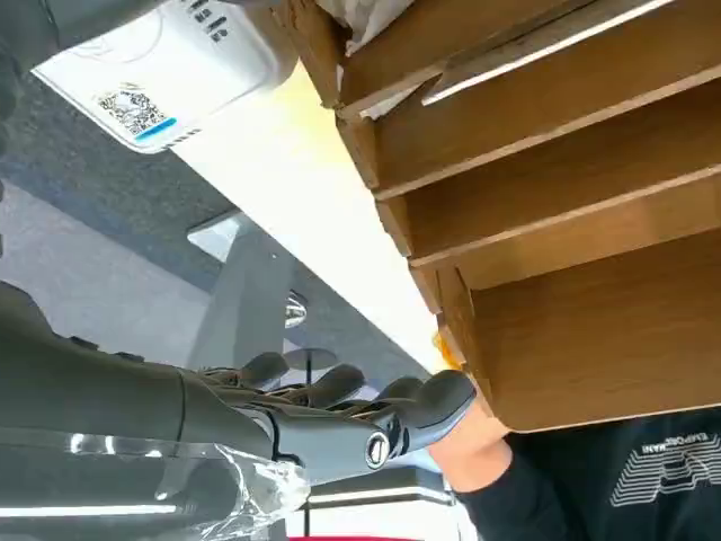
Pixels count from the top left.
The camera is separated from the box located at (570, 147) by 15.1 cm.
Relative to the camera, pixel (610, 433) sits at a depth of 68.9 cm.
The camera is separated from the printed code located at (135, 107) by 18.4 cm.
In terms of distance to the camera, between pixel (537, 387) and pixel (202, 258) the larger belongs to pixel (202, 258).
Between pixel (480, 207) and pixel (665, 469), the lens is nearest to pixel (480, 207).
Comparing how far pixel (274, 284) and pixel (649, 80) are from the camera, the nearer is pixel (649, 80).
